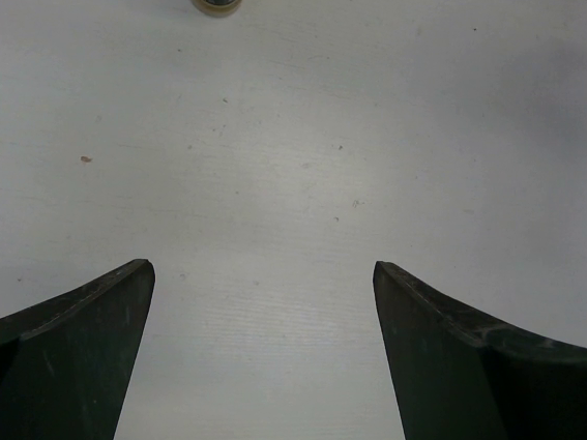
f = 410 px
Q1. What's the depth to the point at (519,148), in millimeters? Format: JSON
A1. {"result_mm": 361}

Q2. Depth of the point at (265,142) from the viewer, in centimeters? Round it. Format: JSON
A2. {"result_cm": 30}

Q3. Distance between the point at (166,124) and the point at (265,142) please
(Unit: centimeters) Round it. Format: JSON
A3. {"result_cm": 7}

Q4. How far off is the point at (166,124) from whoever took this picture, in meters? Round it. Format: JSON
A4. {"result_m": 0.29}

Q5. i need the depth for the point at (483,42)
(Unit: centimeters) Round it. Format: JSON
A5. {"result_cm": 35}

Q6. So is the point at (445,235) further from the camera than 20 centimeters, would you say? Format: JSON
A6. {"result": true}

